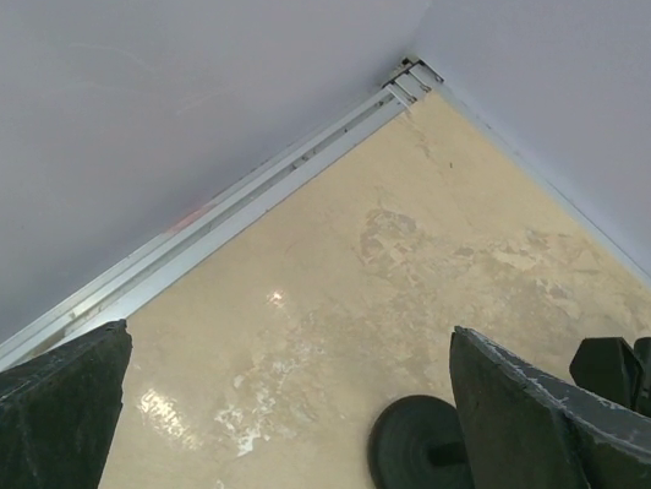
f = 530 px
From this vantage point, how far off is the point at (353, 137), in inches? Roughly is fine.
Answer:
25 in
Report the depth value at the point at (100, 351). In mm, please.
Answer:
123 mm
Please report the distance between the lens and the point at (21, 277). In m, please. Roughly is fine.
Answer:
0.43 m
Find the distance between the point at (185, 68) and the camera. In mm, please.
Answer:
390 mm
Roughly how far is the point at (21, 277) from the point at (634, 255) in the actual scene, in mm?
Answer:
655 mm
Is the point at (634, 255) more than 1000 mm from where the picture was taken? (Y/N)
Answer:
N
